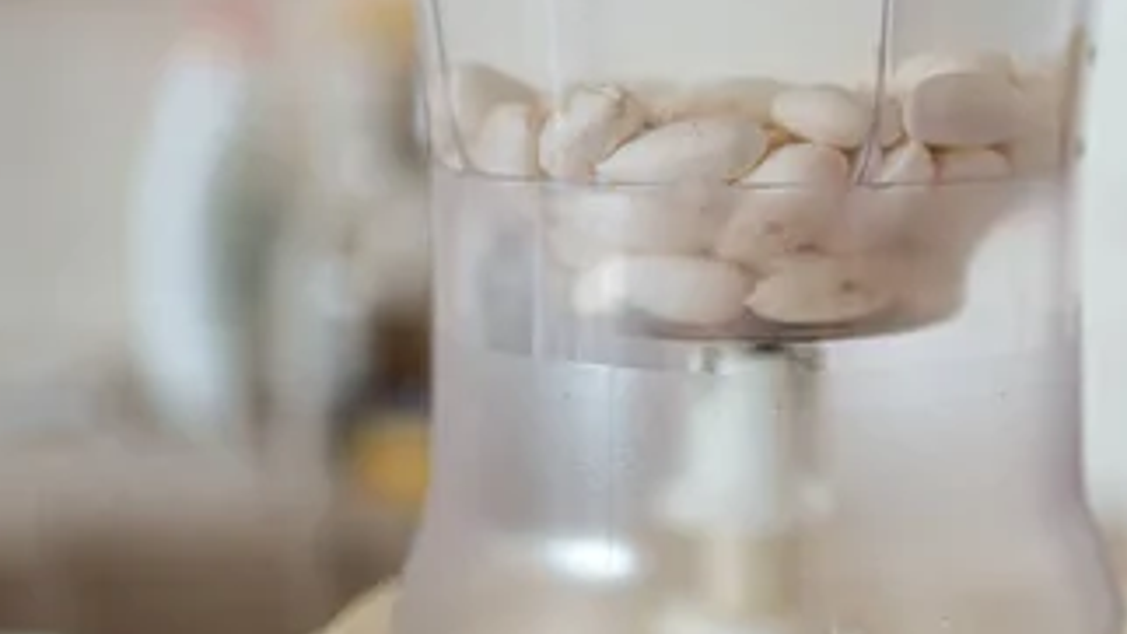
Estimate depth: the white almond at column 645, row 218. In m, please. 0.445
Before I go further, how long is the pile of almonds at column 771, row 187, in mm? 87
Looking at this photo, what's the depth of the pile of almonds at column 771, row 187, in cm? 44.1
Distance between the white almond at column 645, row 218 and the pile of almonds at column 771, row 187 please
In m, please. 0.020
